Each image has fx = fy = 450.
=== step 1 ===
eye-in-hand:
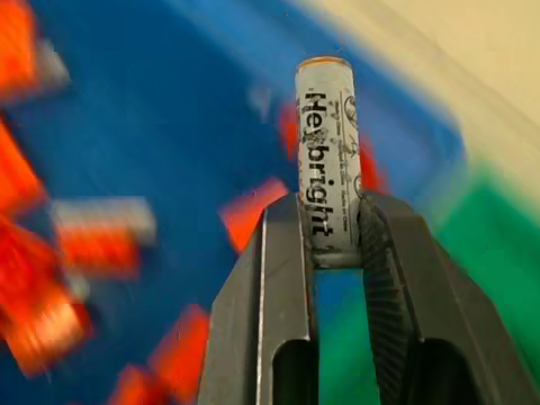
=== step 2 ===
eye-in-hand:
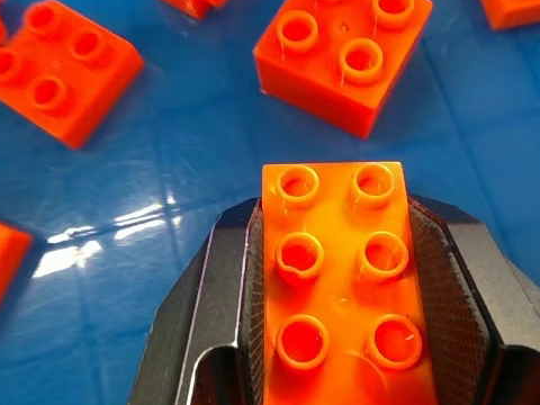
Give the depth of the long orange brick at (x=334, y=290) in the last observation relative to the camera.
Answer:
About 89 millimetres
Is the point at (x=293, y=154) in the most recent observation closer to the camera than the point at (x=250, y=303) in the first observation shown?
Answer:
No
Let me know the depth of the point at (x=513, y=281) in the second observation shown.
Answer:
About 66 millimetres
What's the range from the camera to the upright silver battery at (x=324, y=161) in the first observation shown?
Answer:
About 99 millimetres
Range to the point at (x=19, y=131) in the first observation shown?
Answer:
About 222 millimetres
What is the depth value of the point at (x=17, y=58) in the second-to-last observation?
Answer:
About 234 millimetres
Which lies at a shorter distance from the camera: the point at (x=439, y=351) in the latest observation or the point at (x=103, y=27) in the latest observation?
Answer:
The point at (x=439, y=351) in the latest observation
